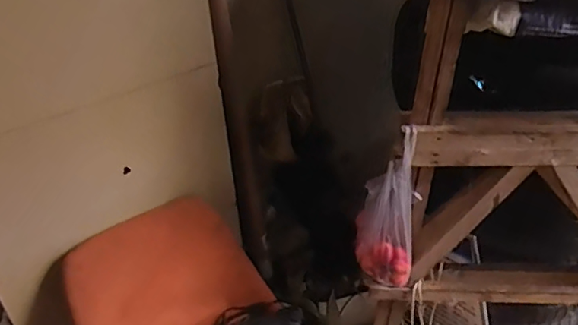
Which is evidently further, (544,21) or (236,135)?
(236,135)

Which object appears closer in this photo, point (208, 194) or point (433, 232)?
point (433, 232)

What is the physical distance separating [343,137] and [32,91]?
0.950m

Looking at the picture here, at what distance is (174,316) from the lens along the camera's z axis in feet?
4.250

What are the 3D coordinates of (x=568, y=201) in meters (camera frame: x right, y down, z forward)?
(0.580, 0.081, 1.091)

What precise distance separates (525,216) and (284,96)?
712mm

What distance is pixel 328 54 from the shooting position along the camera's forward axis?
1.527m

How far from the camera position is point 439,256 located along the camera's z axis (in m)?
1.161

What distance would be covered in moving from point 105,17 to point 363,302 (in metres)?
1.091

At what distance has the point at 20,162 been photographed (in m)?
1.142

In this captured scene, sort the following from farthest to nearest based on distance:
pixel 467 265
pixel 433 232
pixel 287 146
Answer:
pixel 287 146 → pixel 467 265 → pixel 433 232

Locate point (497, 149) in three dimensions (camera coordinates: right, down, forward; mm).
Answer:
(405, -24, 1022)

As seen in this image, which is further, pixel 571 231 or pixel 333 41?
pixel 333 41

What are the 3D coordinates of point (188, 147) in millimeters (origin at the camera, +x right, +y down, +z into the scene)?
(-244, -36, 1280)

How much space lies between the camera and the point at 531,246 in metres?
1.356

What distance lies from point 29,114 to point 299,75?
71.7 cm

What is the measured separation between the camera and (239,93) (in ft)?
4.596

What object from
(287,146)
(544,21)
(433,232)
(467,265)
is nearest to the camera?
(544,21)

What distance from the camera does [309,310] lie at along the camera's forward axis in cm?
146.5

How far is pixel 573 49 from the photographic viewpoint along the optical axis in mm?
1011

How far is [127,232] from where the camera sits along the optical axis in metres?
1.245

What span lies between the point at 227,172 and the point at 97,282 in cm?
39.4

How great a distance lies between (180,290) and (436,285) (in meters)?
0.623
